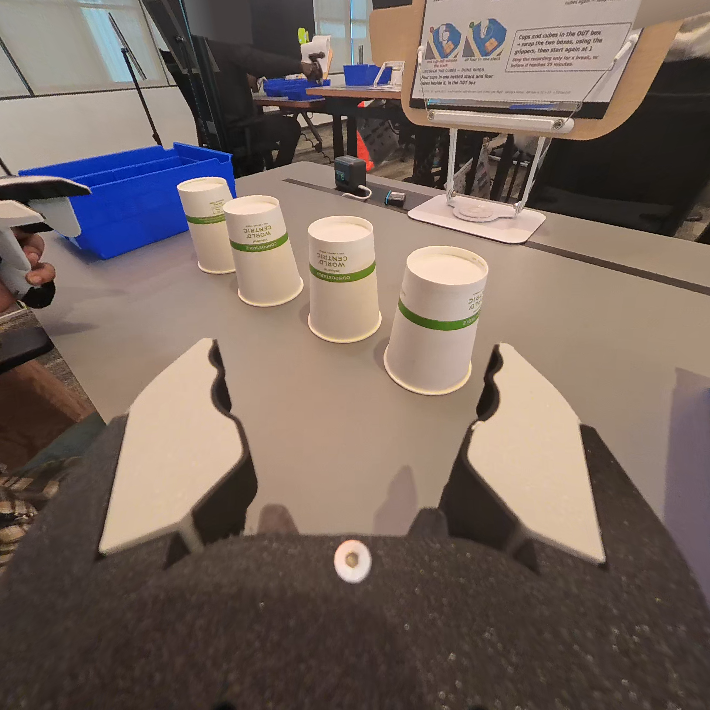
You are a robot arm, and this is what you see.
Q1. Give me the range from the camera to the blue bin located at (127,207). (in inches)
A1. About 18.5in

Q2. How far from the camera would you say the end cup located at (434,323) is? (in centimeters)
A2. About 23.4cm

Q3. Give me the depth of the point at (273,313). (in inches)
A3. About 14.9in

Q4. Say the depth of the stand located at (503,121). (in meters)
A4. About 0.431m

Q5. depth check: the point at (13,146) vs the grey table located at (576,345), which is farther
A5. The point at (13,146)

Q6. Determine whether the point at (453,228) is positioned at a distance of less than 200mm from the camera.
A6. No

